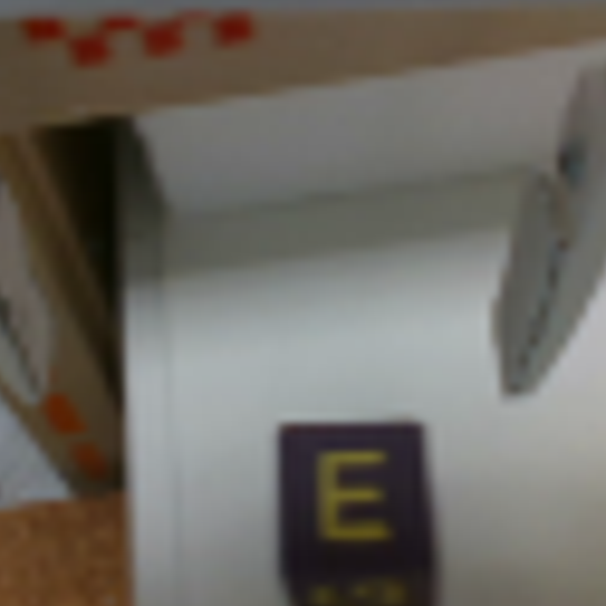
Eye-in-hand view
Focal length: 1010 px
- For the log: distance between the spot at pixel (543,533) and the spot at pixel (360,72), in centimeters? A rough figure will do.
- 12 centimeters
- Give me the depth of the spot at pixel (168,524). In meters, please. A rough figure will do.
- 0.25 meters
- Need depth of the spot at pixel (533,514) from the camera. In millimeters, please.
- 250 millimeters
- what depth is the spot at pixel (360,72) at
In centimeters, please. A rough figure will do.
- 24 centimeters
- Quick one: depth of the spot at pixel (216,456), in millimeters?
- 262 millimeters
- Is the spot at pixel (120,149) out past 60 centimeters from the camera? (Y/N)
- N
